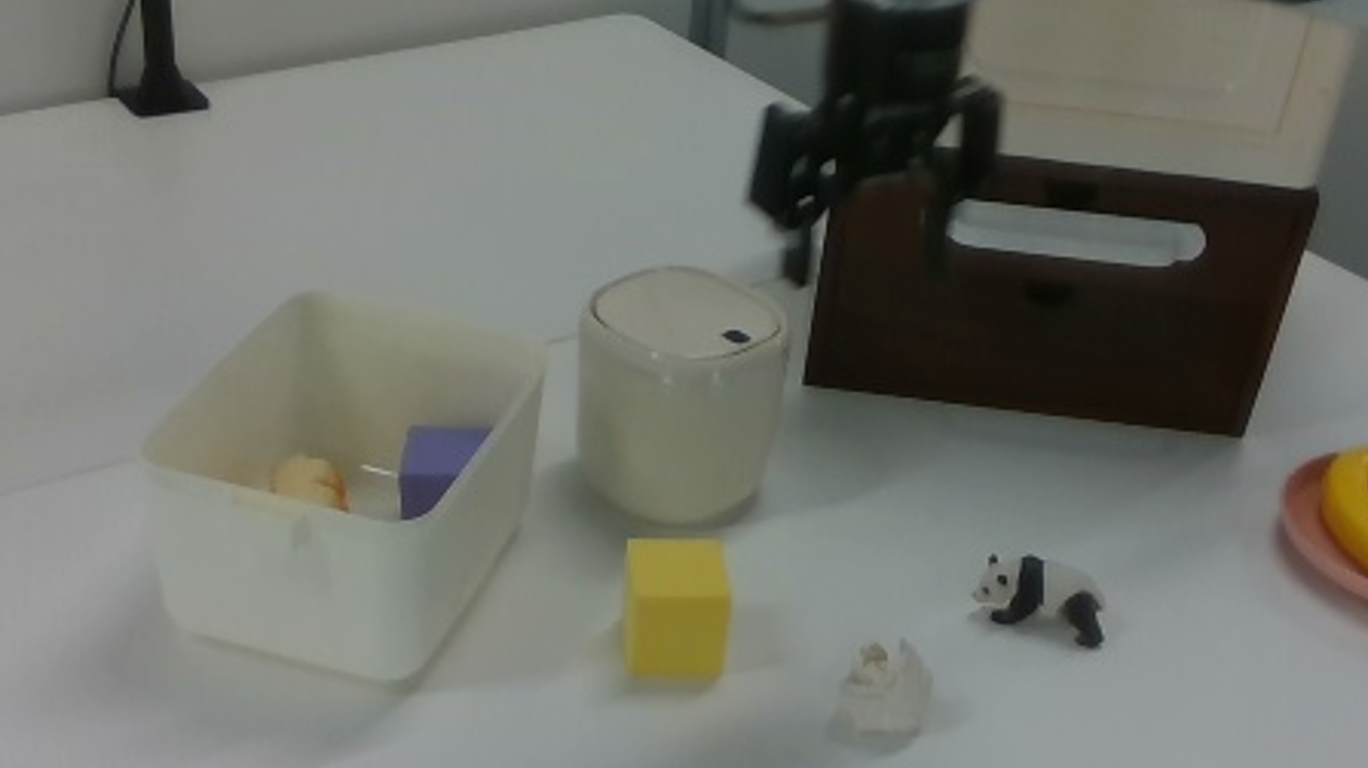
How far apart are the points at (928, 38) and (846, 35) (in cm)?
4.3
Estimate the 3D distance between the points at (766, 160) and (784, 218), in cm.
3.3
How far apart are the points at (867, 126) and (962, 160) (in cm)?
9.3
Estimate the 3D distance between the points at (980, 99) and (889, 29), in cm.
10.1
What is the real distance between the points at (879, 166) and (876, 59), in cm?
7.3
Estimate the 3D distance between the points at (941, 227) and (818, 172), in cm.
9.4
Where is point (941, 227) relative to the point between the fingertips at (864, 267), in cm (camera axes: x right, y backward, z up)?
4.4, 0.1, 2.3
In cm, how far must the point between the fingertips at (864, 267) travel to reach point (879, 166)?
7.0
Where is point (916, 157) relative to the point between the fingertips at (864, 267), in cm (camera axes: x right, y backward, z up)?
2.4, 4.1, 5.6
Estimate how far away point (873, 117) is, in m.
0.999
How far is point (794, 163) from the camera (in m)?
0.988
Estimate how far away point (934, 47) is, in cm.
95.9
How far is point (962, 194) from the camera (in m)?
1.056
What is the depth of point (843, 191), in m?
1.008
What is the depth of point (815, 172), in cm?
101.6
